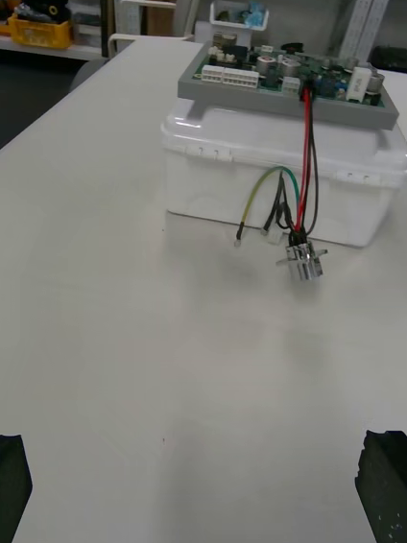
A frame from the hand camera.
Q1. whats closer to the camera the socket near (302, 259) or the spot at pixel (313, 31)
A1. the socket near (302, 259)

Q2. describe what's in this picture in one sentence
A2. a green circuit board in a grey tray sits on a white plastic box on a white table, with wires and a metal connector hanging down in front and some shelves in the background.

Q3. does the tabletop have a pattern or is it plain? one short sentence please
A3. it's plain and smooth, with just a few tiny specks on it.

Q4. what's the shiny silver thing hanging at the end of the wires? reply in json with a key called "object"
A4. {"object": "round metal connector"}

